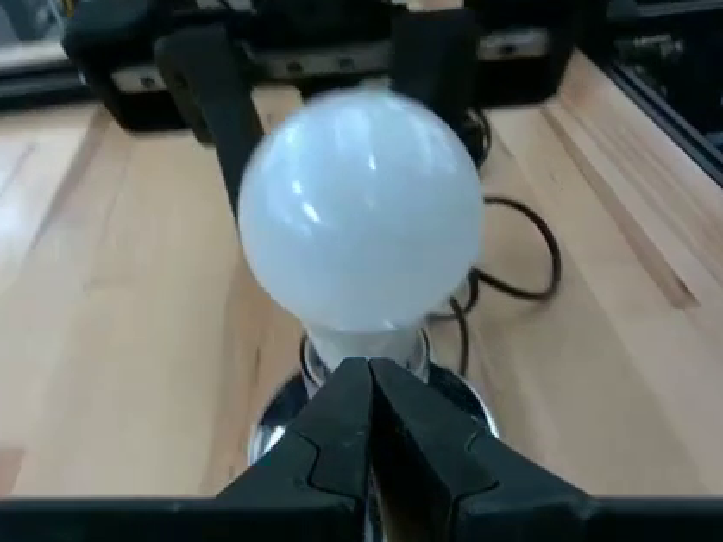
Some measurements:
> Work out how far point <23, 356> is from point <345, 375>.
A: 20.1 inches
B: 9.9 inches
C: 4.9 inches
D: 2.4 inches
B: 9.9 inches
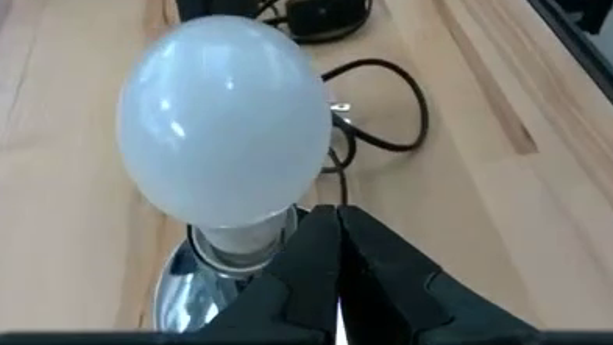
> Work out how far point <298, 174> is from point <490, 292>.
A: 6.3 inches
B: 12.5 inches
C: 8.9 inches
A: 6.3 inches
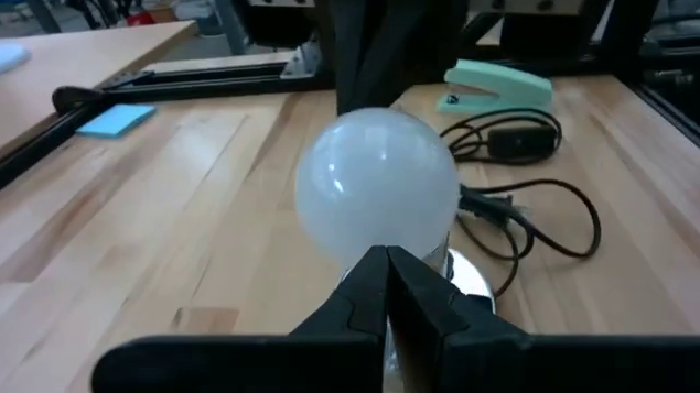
> Work out how far point <268, 288> is from point <90, 280>.
A: 27.7 inches
B: 5.8 inches
C: 12.7 inches
D: 60.5 inches
B: 5.8 inches
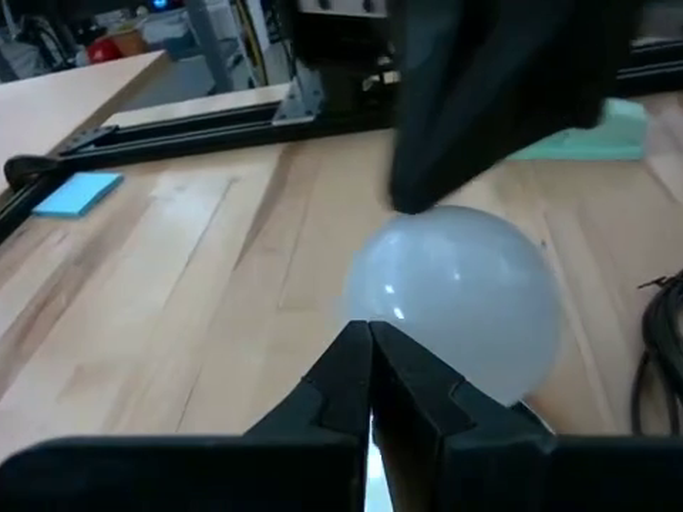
> Work out how far point <363, 424> is from point <305, 269>.
A: 7.3 inches
B: 11.3 inches
C: 17.4 inches
B: 11.3 inches
